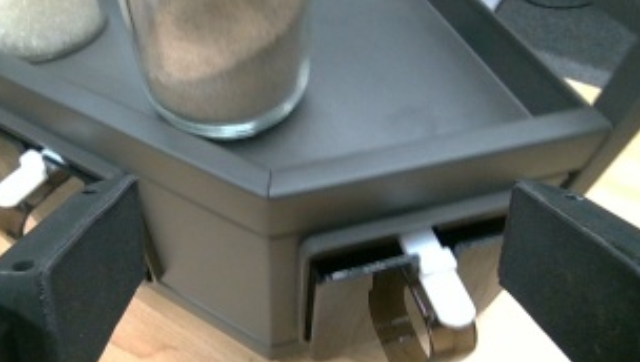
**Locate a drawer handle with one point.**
(426, 308)

